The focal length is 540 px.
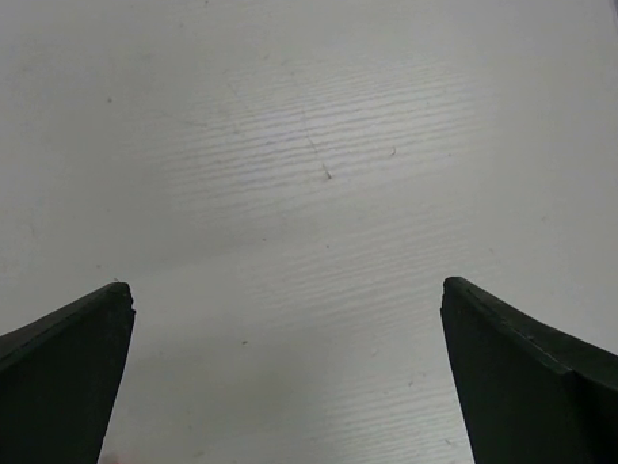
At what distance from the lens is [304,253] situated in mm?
288

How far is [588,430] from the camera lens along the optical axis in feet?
0.236

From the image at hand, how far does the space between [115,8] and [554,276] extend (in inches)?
11.01

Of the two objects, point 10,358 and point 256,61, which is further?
point 256,61

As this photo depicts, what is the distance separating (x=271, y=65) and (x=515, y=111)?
13.7cm

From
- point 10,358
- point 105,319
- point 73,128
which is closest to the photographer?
point 10,358

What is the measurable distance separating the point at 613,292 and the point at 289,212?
184mm

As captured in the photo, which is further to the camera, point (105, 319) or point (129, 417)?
point (129, 417)

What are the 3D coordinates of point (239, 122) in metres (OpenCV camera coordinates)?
(-0.038, -0.059, 0.287)

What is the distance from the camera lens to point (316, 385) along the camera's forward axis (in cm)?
28.8

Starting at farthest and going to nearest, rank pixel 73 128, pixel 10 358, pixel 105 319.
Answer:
pixel 73 128 > pixel 105 319 > pixel 10 358

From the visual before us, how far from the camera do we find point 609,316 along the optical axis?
0.296 metres

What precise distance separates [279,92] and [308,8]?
49 mm

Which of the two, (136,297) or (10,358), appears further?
(136,297)

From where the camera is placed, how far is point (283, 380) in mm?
287

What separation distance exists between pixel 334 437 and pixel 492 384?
0.197 meters

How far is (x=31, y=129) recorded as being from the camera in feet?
0.922

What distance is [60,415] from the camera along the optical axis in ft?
0.344

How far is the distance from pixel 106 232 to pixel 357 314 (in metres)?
0.140

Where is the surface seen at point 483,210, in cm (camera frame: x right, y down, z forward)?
(9.5, -1.2, 29.3)

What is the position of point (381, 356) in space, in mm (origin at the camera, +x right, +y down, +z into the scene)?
(39, 67, 289)

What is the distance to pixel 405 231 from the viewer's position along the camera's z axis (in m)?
0.291

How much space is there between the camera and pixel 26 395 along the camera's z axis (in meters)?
0.092
